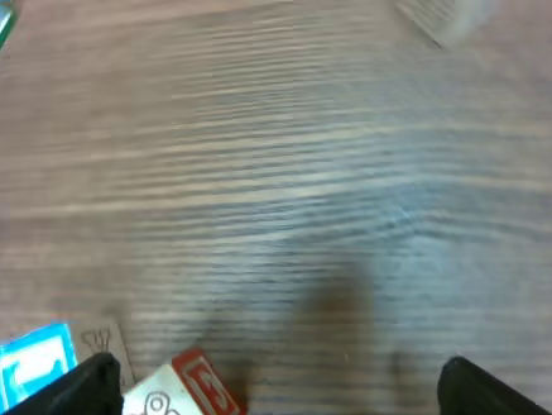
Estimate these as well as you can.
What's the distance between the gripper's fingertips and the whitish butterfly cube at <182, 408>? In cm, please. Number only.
4.2
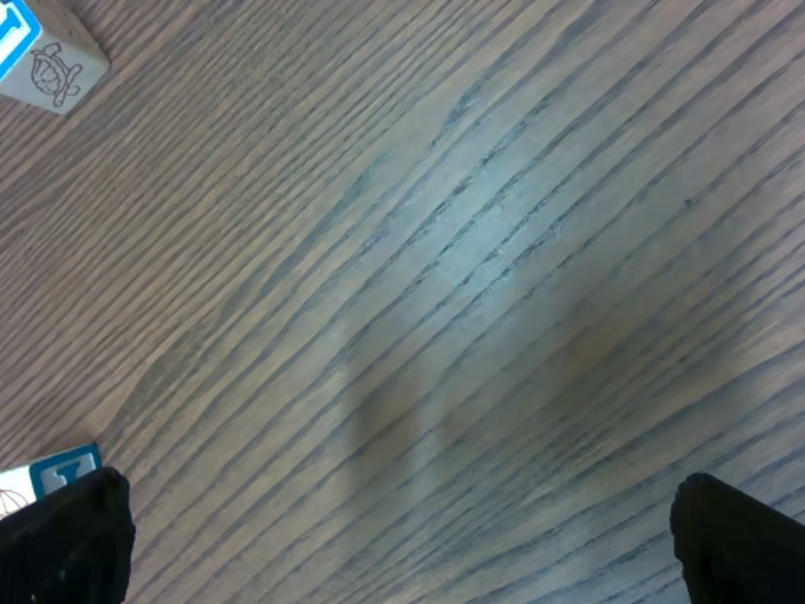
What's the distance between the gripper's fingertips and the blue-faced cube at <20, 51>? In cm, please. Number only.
20.6
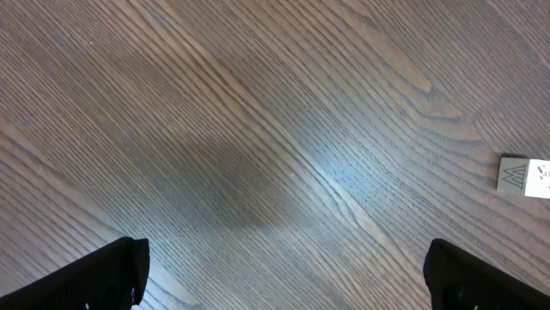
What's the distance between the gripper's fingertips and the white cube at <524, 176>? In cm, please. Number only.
24.6
